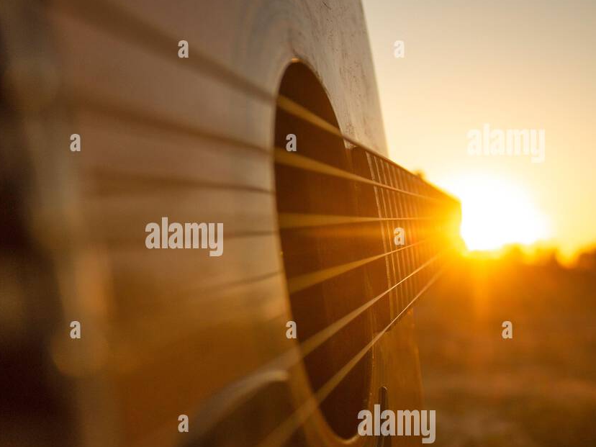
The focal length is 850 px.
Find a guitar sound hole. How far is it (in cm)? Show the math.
Position in the image: (327, 245)
Edges: (299, 62), (353, 436)
Span in pixels = sqrt((353 - 299)^2 + (436 - 62)^2) = 378 px
Physical span ≈ 9.8 cm
Distance = focal length * physical span / span in pixels = 850 * 9.8 / 378 = 22.0 cm
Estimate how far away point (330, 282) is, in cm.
22.9
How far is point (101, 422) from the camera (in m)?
0.103
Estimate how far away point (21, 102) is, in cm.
10.1
